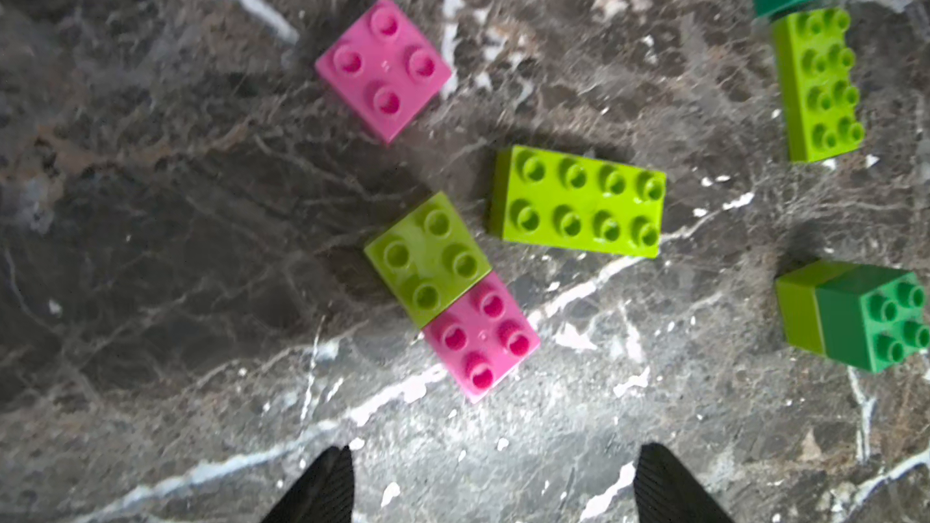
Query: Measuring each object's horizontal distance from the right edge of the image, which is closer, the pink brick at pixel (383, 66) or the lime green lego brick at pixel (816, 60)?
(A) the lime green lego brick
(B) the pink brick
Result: (A) the lime green lego brick
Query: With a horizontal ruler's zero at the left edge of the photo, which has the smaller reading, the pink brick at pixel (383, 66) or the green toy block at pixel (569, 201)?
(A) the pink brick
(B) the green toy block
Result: (A) the pink brick
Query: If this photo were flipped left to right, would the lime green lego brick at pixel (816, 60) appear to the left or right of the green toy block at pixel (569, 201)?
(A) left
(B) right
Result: (A) left
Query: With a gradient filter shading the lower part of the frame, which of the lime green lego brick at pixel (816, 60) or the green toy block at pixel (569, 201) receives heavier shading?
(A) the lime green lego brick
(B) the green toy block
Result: (B) the green toy block
